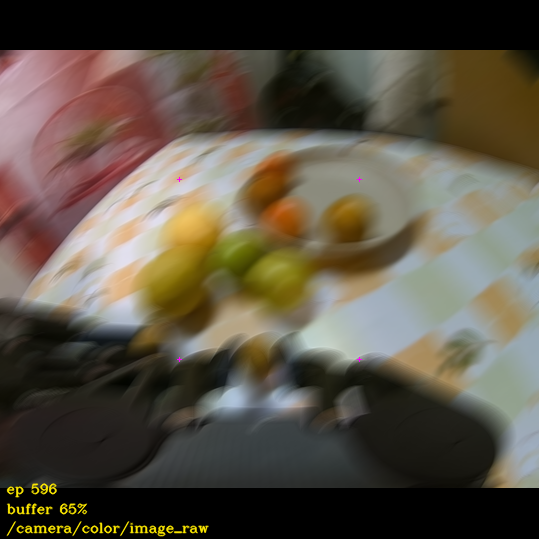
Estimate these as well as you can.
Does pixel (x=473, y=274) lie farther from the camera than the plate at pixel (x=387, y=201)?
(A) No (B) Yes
A

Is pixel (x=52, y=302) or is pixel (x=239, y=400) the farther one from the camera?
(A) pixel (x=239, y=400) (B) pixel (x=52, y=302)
B

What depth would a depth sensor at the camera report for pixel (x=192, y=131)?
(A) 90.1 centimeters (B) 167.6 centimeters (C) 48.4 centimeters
A

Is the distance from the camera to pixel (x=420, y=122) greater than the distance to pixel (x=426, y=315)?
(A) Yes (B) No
A

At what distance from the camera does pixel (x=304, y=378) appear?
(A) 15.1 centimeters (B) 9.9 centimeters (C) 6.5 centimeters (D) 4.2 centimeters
B

